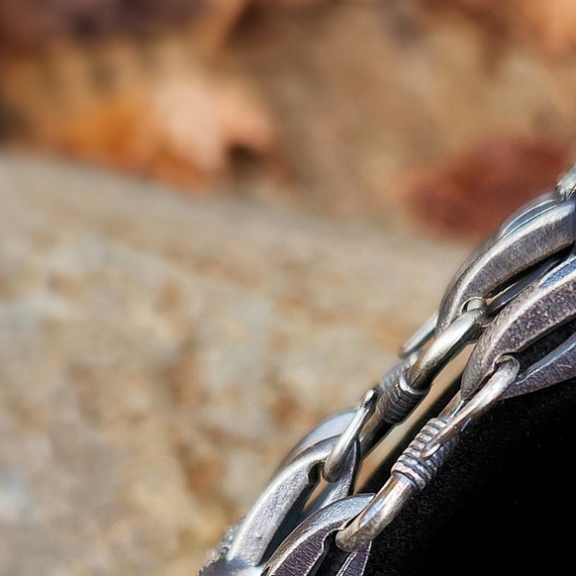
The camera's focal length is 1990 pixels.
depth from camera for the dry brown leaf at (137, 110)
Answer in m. 0.294
